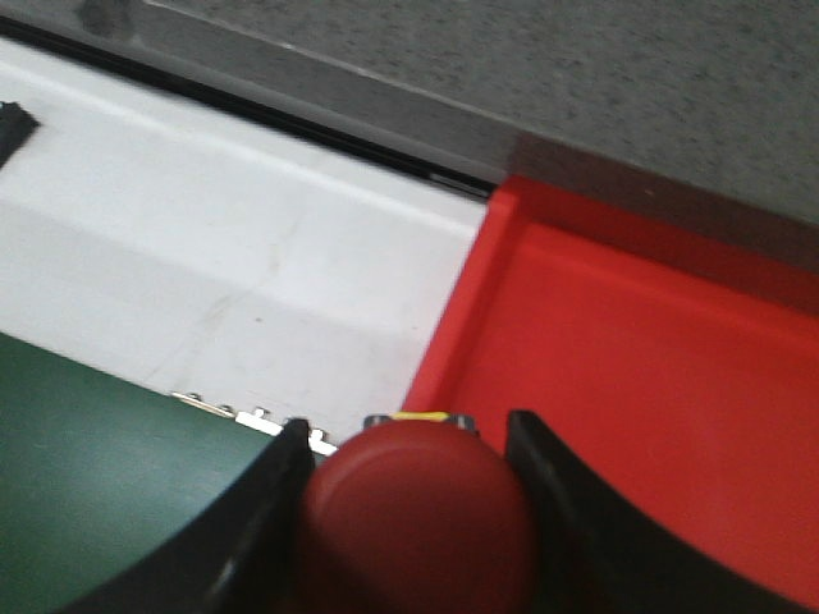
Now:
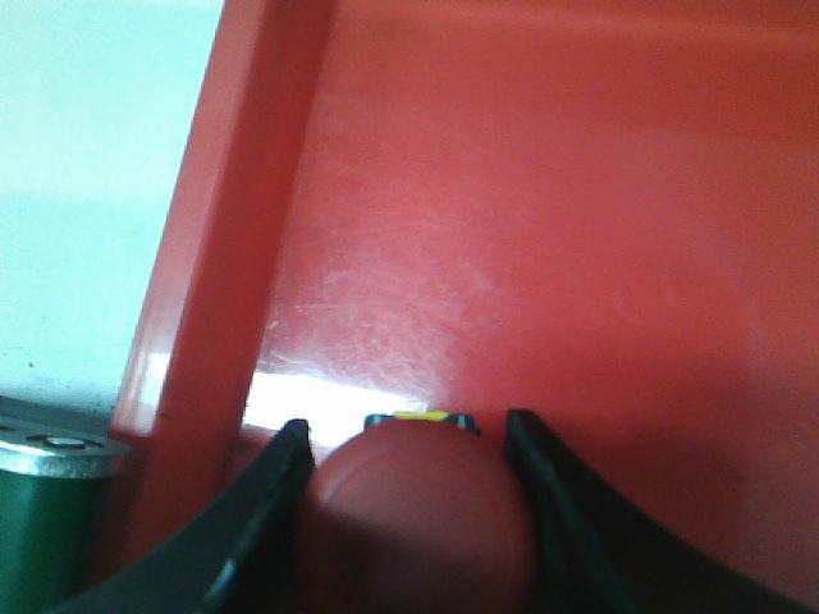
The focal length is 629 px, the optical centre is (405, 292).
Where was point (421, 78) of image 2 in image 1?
[558, 302]
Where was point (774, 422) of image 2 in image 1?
[729, 544]
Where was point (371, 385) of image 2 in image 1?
hidden
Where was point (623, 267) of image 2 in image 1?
[659, 439]
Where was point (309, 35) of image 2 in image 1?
[501, 264]
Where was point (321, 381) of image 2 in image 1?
hidden
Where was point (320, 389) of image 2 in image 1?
hidden
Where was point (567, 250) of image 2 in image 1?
[629, 421]
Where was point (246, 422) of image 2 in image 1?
hidden
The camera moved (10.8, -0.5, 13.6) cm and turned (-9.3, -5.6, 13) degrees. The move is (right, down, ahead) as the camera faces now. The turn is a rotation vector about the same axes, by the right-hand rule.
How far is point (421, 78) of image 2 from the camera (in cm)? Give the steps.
Match in image 1: (558, 302)
Lens distortion: small
Without the rotation = (558, 302) rotated by (9.3, 5.6, -13) degrees = (614, 155)
Disparity in x = 614 - 421 = 193 px
Pixels from centre = 614 - 405 = 209 px
Depth = (focal length * move right - pixels from centre * move ahead) / disparity = (629 * 10.8 - 209 * 13.6) / 193 = (6793.2 - 2842.4) / 193 = 3950.8 / 193 = 20.5 cm
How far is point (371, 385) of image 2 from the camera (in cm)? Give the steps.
Match in image 1: hidden, so can't triangulate
Estimated depth: about 19.2 cm
